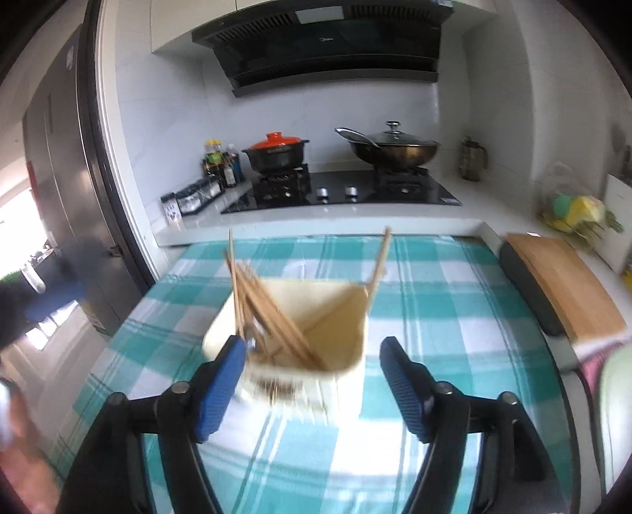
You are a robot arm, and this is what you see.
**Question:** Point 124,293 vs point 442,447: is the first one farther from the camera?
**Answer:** yes

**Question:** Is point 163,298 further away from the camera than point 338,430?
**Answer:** yes

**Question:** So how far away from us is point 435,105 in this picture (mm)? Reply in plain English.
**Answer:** Its depth is about 791 mm.

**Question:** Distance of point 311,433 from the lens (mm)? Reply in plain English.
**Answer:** Point 311,433 sits about 251 mm away.

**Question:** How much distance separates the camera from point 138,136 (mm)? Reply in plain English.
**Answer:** Point 138,136 sits about 577 mm away.

